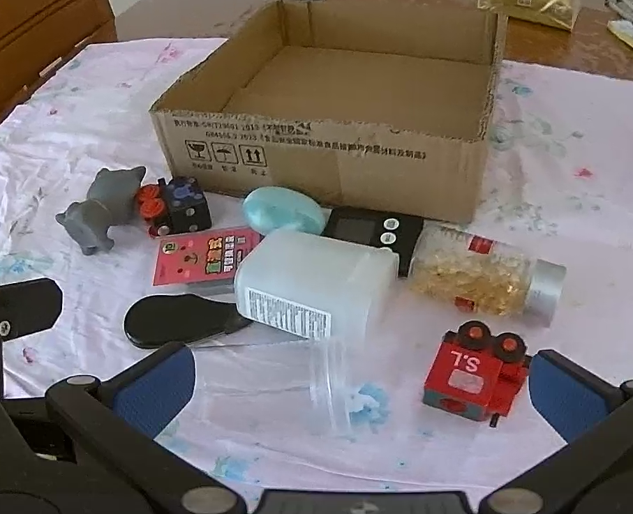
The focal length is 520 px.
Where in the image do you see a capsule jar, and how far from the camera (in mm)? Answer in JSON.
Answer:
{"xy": [483, 275], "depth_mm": 293}

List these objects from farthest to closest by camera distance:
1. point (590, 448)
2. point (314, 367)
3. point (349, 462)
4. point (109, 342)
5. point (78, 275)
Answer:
1. point (78, 275)
2. point (109, 342)
3. point (314, 367)
4. point (349, 462)
5. point (590, 448)

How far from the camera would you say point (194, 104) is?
0.434 meters

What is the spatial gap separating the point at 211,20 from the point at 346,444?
626 mm

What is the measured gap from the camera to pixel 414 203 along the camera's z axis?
362 millimetres

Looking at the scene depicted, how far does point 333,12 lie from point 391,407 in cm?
42.3

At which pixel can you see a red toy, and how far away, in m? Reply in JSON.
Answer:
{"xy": [476, 369], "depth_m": 0.264}

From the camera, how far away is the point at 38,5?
666mm

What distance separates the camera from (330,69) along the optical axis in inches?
20.50

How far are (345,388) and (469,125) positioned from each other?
26.1 cm

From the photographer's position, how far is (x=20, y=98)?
0.606 metres

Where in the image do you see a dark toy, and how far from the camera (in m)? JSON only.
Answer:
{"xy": [176, 206], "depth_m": 0.376}

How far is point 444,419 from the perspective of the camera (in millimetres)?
275

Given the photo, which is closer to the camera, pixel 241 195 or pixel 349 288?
pixel 349 288

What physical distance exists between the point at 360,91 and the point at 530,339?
296 mm

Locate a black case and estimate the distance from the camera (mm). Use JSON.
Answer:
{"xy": [183, 321], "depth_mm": 327}

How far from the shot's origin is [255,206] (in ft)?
1.188

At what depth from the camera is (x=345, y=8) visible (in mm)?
512

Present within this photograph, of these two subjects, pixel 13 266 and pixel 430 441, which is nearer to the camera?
pixel 430 441

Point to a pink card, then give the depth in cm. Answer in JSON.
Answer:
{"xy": [207, 258], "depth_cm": 36.4}

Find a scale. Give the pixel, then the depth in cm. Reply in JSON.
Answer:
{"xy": [375, 230], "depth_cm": 36.7}

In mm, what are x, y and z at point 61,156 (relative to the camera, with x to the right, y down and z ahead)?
(-265, -100, 485)

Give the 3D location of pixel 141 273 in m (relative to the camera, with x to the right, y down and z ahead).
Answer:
(-0.131, 0.013, 0.374)
